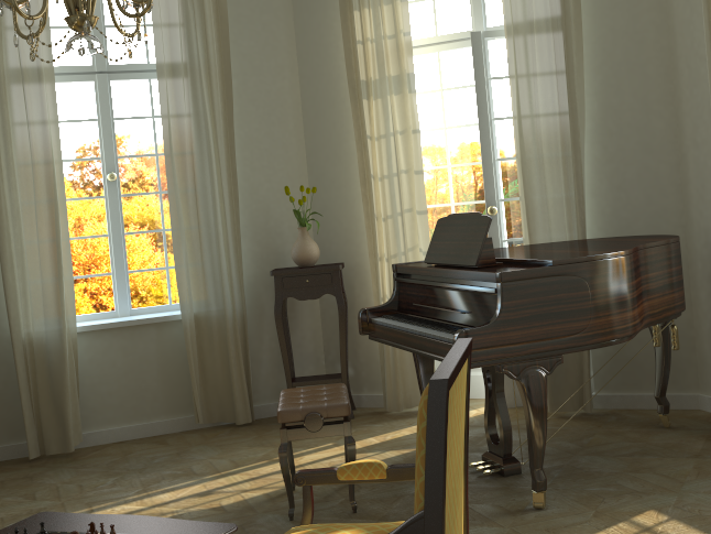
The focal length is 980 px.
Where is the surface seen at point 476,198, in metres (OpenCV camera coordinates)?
(0.91, -0.51, 7.28)

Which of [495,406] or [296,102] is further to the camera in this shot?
[296,102]

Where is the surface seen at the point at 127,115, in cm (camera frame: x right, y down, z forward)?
(-173, -115, 745)

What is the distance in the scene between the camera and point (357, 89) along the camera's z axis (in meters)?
7.14

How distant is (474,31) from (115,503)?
160 inches

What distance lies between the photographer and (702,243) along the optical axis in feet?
20.2

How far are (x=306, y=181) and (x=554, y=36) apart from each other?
2.24 m

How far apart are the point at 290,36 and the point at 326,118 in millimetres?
699

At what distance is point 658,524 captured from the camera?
4.33m

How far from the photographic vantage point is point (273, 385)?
7.53 m

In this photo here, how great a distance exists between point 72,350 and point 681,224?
13.9 feet

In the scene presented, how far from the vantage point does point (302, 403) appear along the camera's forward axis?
4981 mm

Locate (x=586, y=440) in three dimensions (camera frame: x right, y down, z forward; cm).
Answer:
(139, 104, 587)

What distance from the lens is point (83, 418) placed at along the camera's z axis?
23.4 feet

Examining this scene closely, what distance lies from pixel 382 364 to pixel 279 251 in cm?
118

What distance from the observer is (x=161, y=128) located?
7527 mm

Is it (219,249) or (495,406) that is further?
(219,249)

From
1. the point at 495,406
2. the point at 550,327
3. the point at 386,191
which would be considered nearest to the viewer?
the point at 550,327

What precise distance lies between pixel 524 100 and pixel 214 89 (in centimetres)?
227

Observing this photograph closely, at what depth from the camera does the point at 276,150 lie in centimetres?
748

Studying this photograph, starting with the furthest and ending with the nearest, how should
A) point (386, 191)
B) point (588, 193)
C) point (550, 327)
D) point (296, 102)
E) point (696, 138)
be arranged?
point (296, 102) > point (386, 191) > point (588, 193) > point (696, 138) > point (550, 327)

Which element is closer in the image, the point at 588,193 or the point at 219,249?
the point at 588,193

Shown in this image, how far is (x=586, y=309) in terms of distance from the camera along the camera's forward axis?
469 cm
